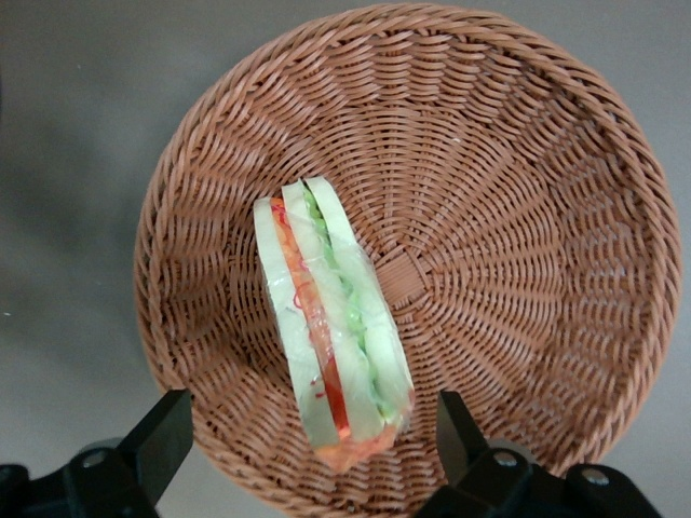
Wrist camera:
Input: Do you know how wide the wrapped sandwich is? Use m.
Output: 0.049 m wide.
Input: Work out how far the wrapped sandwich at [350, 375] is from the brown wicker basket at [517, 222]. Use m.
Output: Straight line: 0.153 m.
